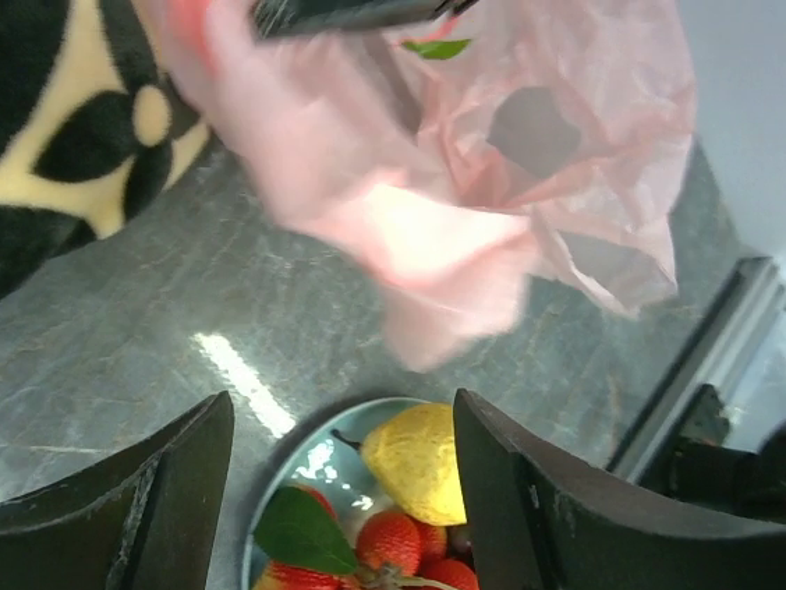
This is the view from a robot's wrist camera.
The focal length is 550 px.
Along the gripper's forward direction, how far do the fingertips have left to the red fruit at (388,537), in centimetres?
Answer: 2.9
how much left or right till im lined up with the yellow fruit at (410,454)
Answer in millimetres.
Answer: 38 right
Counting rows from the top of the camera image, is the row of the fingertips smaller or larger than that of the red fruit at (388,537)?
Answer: smaller
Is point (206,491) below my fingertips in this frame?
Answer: yes
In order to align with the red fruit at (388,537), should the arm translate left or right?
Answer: right
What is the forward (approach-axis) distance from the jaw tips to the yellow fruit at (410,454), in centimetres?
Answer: 6.9
